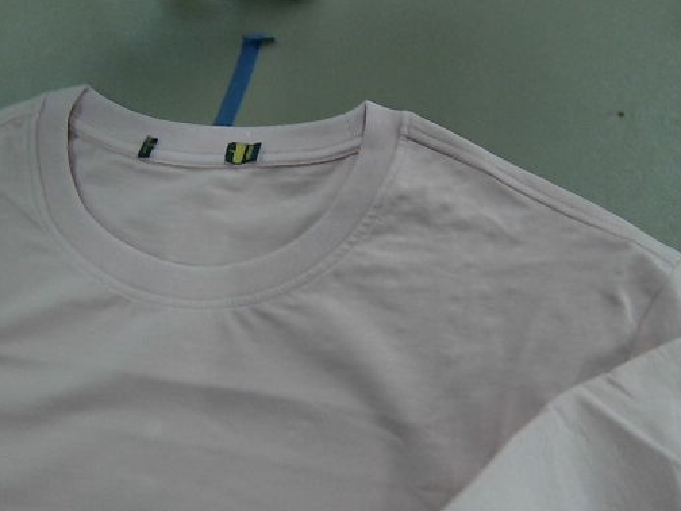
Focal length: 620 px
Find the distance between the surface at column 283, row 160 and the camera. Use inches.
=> 11.9 inches
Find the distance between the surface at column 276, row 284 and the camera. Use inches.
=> 10.9 inches
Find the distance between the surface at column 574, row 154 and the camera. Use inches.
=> 10.9 inches
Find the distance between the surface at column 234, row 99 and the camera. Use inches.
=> 12.6 inches
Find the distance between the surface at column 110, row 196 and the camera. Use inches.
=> 12.2 inches
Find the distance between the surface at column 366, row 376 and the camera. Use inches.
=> 10.0 inches
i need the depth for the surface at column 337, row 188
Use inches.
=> 11.4 inches
